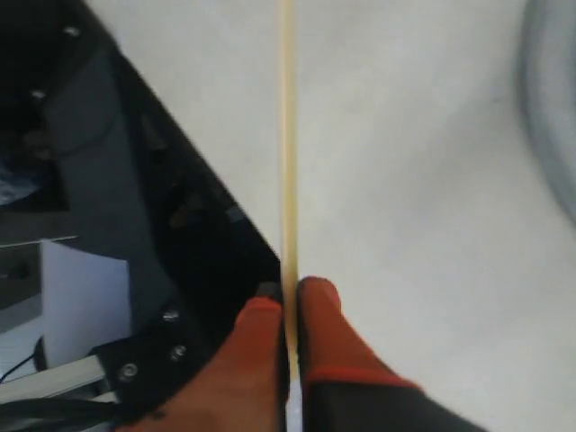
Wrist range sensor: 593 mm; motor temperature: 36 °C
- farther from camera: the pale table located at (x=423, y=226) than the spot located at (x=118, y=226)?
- No
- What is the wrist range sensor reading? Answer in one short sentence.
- The wrist range sensor reads 593 mm.
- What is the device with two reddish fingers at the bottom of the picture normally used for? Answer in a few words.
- Grasping and holding objects
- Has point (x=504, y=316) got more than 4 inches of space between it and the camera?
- Yes
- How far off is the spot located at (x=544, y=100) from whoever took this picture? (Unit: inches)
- About 8.6 inches
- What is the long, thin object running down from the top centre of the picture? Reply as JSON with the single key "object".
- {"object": "pale yellow stick"}
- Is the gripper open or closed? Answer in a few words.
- Closed, or nearly closed
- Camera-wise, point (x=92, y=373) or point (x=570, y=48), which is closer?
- Point (x=570, y=48)
